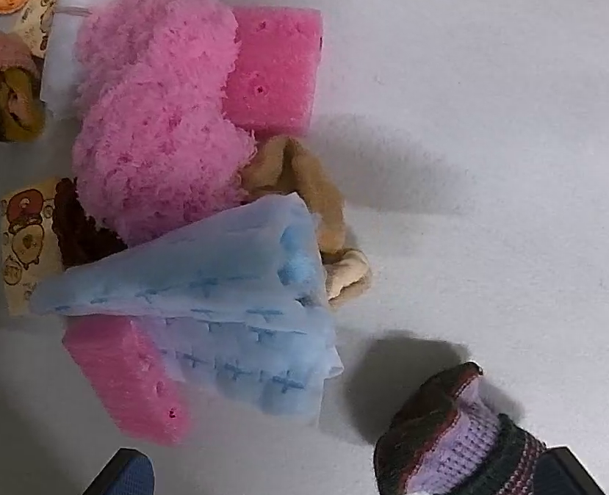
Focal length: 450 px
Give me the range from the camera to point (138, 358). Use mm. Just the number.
185
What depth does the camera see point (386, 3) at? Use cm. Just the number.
22
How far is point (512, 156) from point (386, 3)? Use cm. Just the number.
11
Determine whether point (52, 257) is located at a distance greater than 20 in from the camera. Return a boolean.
false
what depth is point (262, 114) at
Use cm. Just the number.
21
